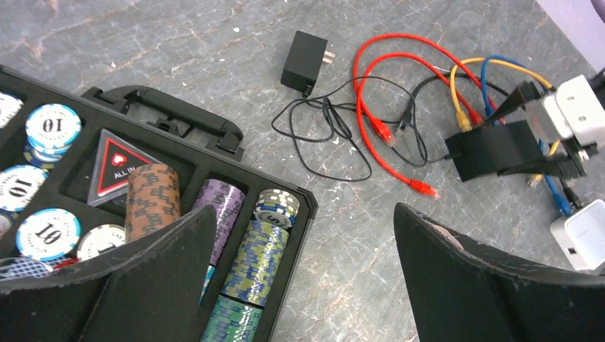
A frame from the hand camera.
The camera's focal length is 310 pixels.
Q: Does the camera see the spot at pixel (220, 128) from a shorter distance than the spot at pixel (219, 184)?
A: No
